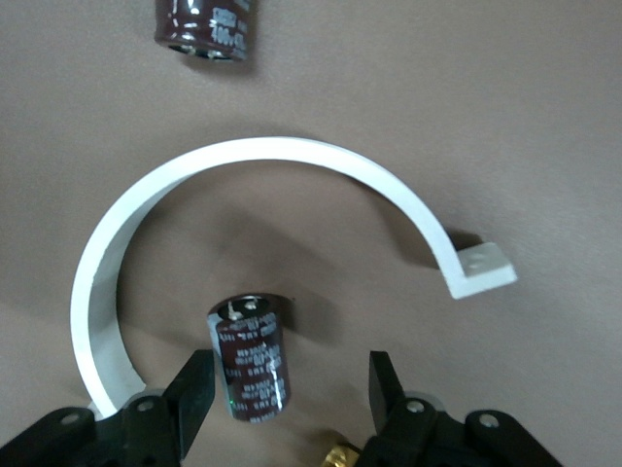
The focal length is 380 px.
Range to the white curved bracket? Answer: The depth is 0.134 m.
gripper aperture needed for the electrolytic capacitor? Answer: I'd put it at 0.027 m.
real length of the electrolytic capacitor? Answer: Approximately 0.052 m.
